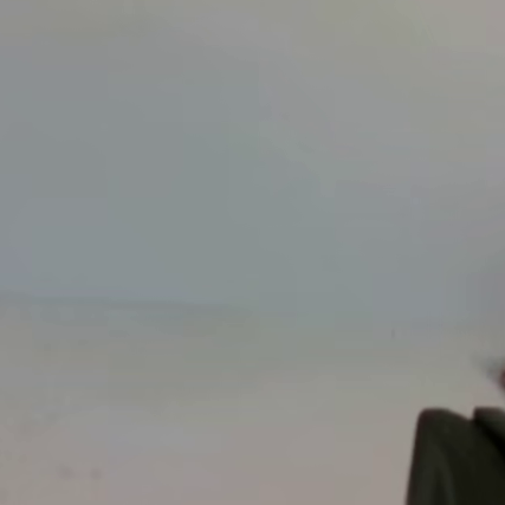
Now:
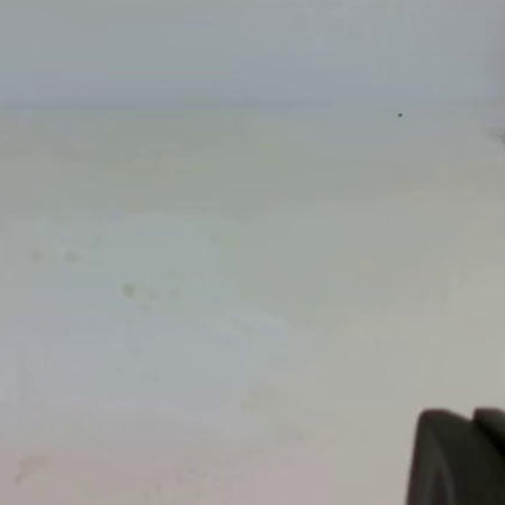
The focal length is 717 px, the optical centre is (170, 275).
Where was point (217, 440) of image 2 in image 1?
out of view
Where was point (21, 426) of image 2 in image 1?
out of view
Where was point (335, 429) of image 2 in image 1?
out of view
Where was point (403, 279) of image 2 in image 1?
out of view
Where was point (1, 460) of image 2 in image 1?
out of view
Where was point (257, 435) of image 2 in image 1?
out of view
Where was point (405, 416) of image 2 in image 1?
out of view
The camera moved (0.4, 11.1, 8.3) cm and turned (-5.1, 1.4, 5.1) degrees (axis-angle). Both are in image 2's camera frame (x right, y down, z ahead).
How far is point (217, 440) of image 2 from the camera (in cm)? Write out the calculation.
Match in image 1: out of view, so can't triangulate
Estimated depth ≈ 32.4 cm
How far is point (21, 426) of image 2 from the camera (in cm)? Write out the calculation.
Match in image 1: out of view, so can't triangulate
Estimated depth ≈ 32.1 cm
